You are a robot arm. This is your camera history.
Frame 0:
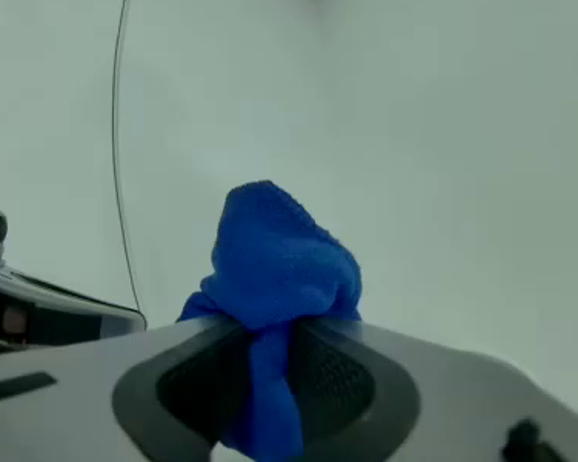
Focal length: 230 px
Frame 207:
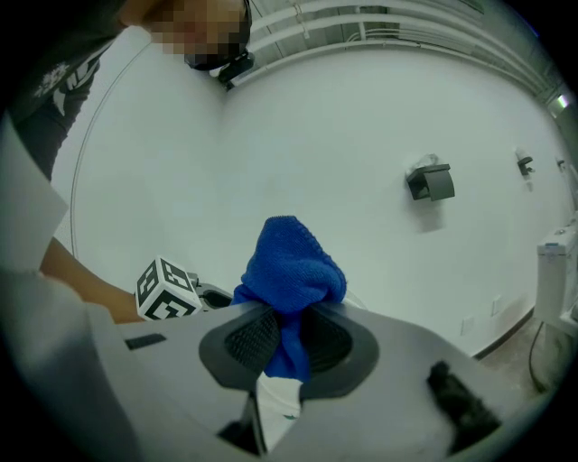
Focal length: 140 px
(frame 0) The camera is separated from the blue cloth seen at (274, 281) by 10 centimetres.
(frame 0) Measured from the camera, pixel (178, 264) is 61 centimetres away.
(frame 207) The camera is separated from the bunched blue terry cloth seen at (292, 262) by 10 centimetres.
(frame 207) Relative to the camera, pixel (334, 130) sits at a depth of 61 centimetres.
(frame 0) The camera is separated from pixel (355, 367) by 7 centimetres.
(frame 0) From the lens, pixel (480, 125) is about 48 centimetres away.
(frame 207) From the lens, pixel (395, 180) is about 49 centimetres away.
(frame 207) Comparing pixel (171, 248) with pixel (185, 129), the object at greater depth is pixel (185, 129).
